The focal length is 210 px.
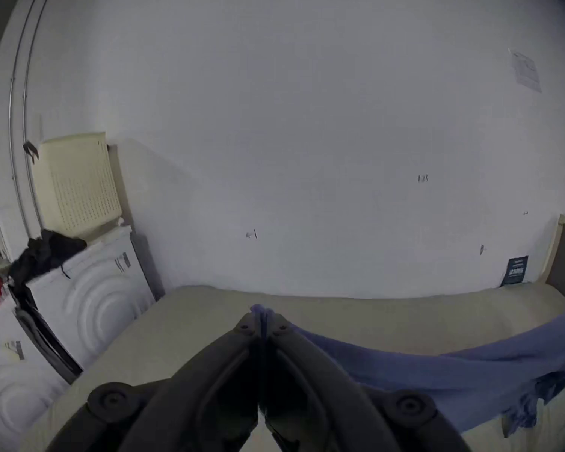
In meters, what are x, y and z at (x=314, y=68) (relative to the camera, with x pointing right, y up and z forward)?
(0.117, 0.511, 0.571)

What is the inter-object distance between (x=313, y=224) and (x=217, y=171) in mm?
414

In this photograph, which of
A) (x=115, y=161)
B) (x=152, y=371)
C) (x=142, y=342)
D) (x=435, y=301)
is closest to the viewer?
(x=152, y=371)

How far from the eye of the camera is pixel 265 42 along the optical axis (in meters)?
0.561

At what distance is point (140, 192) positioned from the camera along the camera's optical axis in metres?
0.899

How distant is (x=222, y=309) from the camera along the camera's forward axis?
799 mm

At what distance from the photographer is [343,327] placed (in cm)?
66.4

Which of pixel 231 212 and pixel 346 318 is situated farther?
pixel 231 212

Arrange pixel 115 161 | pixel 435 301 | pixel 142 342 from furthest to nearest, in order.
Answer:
1. pixel 115 161
2. pixel 435 301
3. pixel 142 342

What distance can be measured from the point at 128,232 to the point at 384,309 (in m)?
1.163

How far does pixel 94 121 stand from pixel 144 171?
575 millimetres

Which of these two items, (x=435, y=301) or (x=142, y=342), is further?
(x=435, y=301)

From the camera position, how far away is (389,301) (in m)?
0.751

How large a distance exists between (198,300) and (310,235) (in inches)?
21.96

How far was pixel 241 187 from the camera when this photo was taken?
0.777 meters

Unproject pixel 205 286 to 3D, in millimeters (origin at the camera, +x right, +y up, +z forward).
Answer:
(-369, -297, 960)

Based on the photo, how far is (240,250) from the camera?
0.876m

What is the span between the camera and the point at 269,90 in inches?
24.70

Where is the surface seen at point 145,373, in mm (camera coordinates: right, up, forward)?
(-416, -466, 466)

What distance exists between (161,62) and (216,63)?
0.297 metres

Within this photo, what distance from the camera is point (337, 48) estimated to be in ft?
1.725

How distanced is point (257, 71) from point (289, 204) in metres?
0.494

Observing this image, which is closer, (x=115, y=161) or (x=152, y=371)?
(x=152, y=371)
